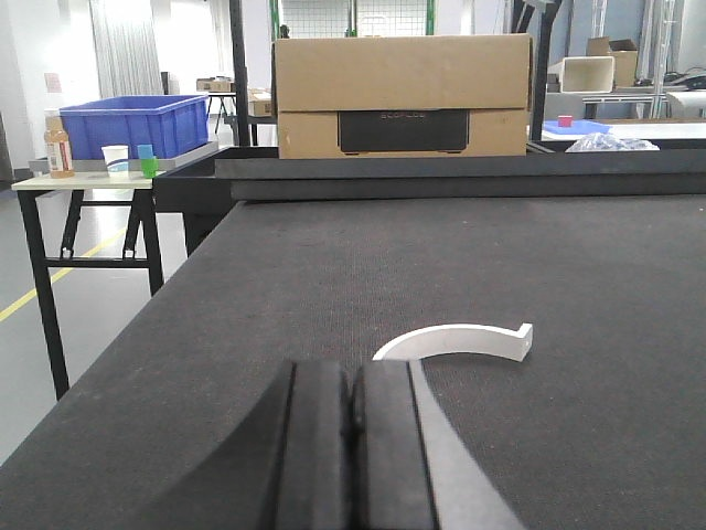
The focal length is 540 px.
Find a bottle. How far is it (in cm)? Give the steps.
Location: (60, 160)
Edge pixels: (52, 110), (62, 176)
Size in the image = sqrt((62 - 52)^2 + (176 - 110)^2) = 67 px
Physical size ≈ 20.1 cm
Depth = focal length * physical size / size in the image = 540 * 20.1 / 67 = 162.0 cm
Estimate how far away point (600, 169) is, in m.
1.010
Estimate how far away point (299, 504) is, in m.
0.070
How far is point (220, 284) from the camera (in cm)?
65.9
